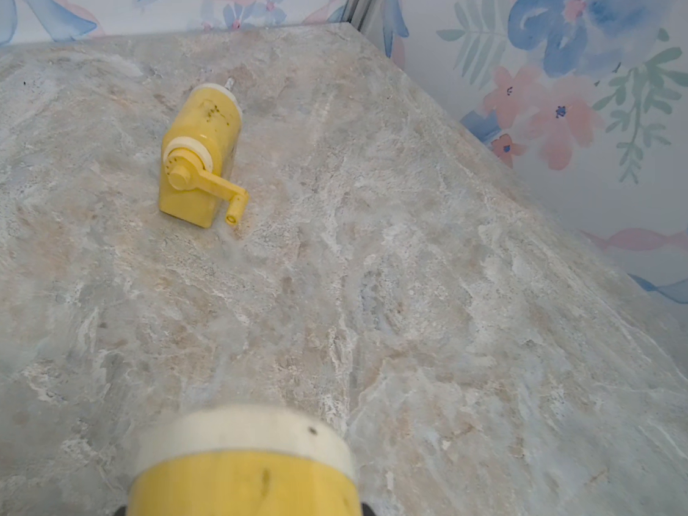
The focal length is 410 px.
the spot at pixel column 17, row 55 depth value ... 36.0 centimetres
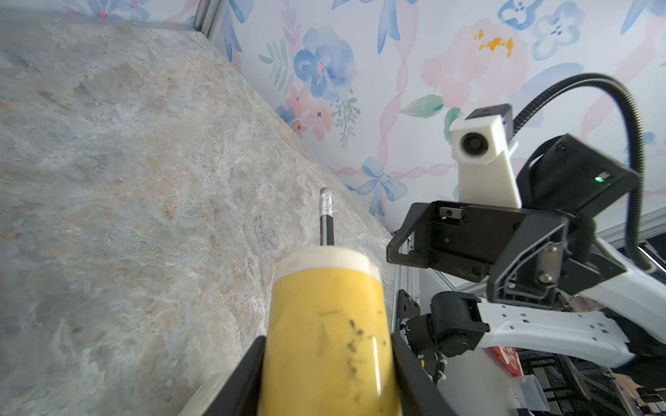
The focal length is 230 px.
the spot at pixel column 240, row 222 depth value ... 36.1 centimetres
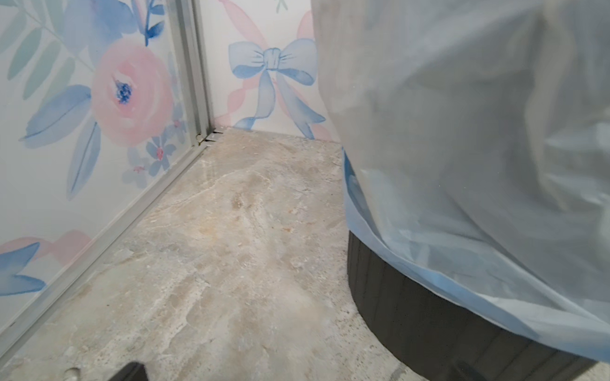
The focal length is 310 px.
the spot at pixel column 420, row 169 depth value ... 11.3 centimetres
